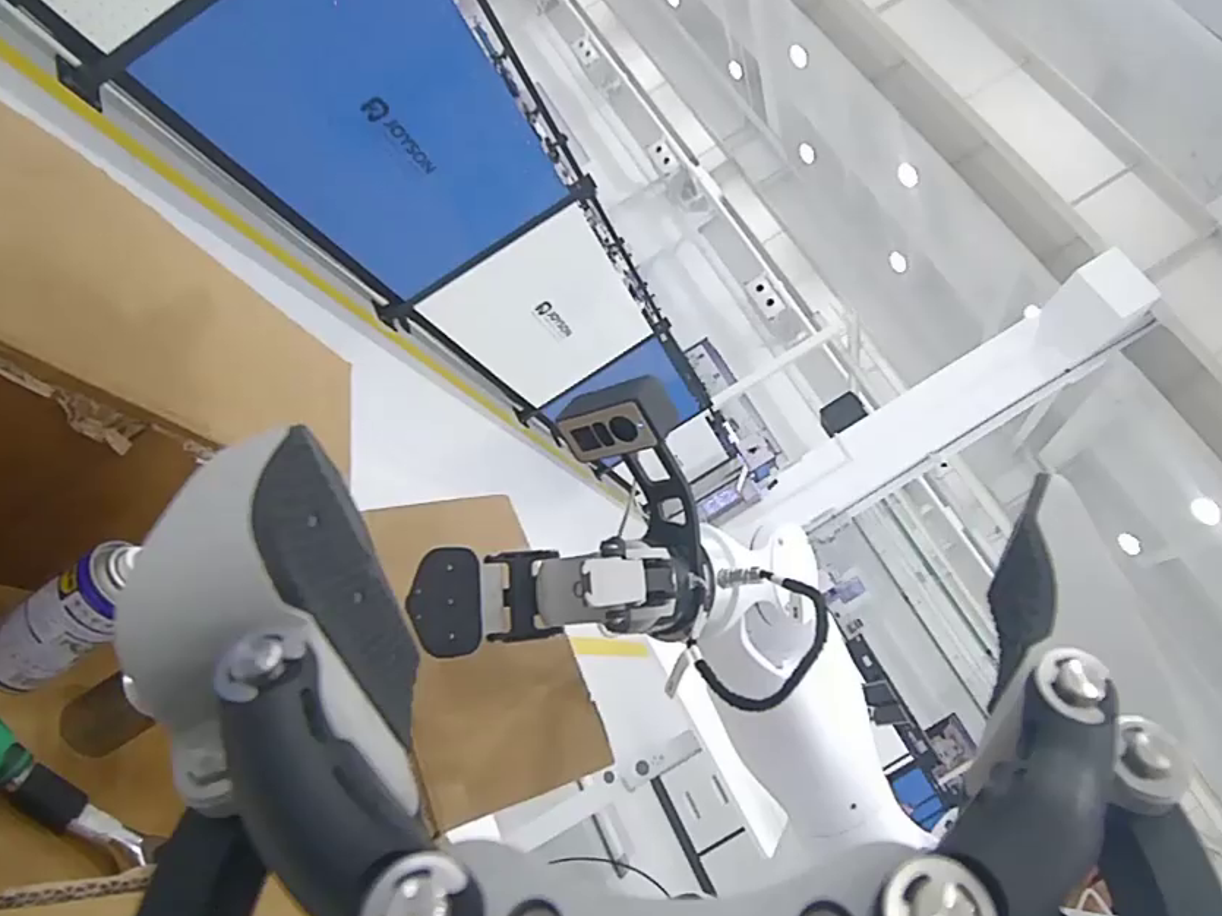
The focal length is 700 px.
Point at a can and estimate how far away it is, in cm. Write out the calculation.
Location: (69, 618)
Edge pixels: (43, 589), (90, 650)
Size in pixels = √((90 − 43)² + (650 − 589)²) = 77 px
Physical size ≈ 4.0 cm
Depth = focal length × physical size / size in pixels = 700 × 4.0 / 77 = 36.4 cm
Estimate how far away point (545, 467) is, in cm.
464.2
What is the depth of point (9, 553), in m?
0.376
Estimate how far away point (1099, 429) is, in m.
6.423
